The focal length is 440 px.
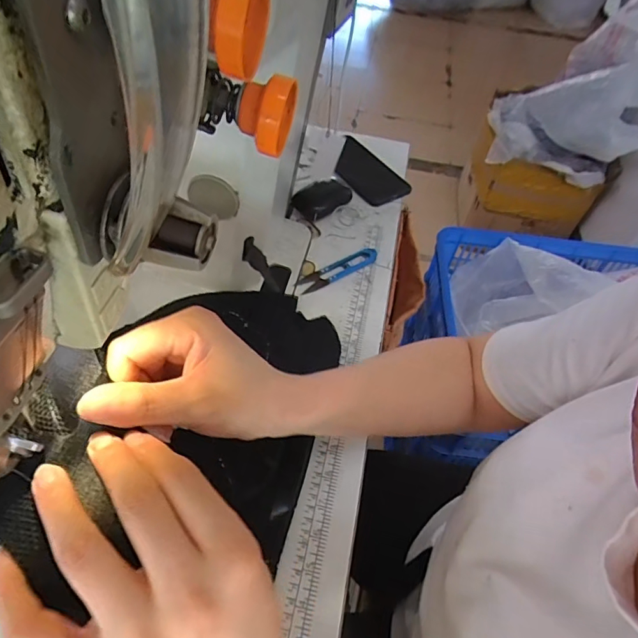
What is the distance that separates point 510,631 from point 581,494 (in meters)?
0.088

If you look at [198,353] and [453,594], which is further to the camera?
[453,594]

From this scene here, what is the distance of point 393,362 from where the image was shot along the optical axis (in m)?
0.357

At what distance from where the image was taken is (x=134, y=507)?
0.180 meters

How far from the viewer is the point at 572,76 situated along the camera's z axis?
1.870 metres

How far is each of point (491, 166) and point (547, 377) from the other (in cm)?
183.8

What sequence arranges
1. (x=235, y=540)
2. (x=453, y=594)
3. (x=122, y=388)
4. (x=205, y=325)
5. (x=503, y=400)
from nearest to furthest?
(x=235, y=540) < (x=122, y=388) < (x=205, y=325) < (x=453, y=594) < (x=503, y=400)

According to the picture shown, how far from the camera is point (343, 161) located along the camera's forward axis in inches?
28.03

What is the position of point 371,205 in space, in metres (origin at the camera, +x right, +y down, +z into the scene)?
(0.080, -0.173, 0.672)

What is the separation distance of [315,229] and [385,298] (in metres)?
0.152

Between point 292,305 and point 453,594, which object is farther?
point 292,305

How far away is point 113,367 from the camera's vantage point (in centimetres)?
22.6

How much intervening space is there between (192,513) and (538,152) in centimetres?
204.6

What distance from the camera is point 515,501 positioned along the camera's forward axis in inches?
11.73

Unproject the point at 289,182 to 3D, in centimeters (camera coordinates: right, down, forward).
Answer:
(-4.1, -19.2, 62.3)

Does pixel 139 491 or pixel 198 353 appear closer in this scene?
pixel 139 491

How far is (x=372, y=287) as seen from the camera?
0.561m

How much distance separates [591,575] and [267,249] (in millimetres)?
453

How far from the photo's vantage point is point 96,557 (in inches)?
6.69

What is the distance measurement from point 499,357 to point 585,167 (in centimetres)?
174.4

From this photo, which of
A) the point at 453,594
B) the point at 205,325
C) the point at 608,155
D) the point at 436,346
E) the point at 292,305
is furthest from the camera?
the point at 608,155

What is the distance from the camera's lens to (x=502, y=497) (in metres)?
0.308

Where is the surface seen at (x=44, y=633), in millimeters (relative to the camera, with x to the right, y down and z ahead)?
(-104, 119, 168)
